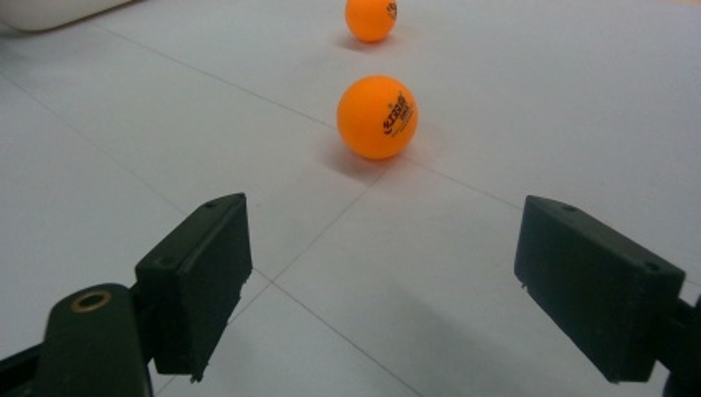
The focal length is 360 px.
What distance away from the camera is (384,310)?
0.431 feet

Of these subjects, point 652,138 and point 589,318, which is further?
point 652,138

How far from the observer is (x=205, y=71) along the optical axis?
268 millimetres

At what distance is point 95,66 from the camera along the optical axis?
0.286m

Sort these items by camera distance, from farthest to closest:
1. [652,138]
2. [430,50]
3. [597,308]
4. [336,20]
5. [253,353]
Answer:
1. [336,20]
2. [430,50]
3. [652,138]
4. [253,353]
5. [597,308]

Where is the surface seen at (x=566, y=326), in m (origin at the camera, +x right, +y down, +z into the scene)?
(0.048, 0.029, 0.079)

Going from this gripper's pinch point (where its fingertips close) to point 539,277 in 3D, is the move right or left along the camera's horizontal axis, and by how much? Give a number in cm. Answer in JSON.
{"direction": "right", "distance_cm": 3.8}

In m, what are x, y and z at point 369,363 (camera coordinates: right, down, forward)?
(0.007, 0.055, 0.119)

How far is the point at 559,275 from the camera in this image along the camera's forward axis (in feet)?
0.266

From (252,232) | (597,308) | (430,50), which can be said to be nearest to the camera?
(597,308)

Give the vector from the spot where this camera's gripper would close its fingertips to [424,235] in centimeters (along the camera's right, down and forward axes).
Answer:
(2.3, 1.0, 4.1)

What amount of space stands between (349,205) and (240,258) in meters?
0.081

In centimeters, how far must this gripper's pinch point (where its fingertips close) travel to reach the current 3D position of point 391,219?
5.0

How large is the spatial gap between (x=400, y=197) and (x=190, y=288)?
0.387 feet

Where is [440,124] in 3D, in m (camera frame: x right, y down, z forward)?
(0.052, -0.042, 0.206)

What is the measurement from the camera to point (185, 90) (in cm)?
25.1

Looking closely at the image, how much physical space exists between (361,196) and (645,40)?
0.259 m

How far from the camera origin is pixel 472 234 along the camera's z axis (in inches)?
6.01

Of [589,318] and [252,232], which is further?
[252,232]

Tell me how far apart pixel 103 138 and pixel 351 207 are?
16.5cm

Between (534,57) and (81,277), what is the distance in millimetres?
297

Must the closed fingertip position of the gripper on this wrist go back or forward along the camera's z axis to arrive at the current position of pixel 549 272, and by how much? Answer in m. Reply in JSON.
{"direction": "back", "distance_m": 0.028}

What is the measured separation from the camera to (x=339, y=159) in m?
0.191

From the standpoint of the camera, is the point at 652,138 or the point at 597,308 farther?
the point at 652,138

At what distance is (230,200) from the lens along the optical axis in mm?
92

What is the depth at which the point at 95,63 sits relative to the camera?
0.289m

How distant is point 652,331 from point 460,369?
0.209 ft
